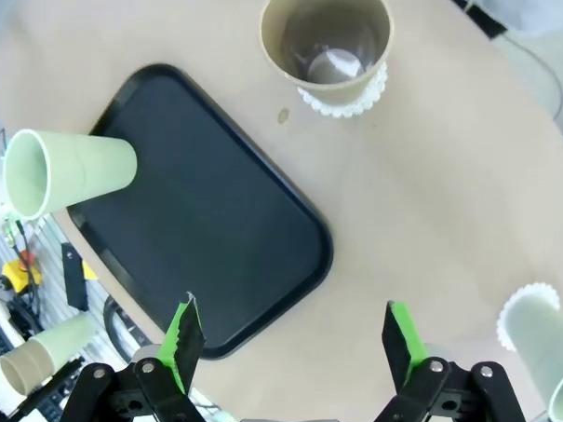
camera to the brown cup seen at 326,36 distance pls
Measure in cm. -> The distance between the lens and the brown cup seen at 326,36 is 29.0 cm.
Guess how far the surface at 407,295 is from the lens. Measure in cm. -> The surface at 407,295 is at a depth of 36.0 cm.
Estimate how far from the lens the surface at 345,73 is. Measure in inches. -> The depth of the surface at 345,73 is 13.2 in.
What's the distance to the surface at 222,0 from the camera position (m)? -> The distance from the camera to the surface at 222,0 is 0.350 m.
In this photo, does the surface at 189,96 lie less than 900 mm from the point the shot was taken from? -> Yes.
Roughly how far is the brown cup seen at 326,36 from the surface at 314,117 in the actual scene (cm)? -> The brown cup seen at 326,36 and the surface at 314,117 sit about 9.0 cm from each other.
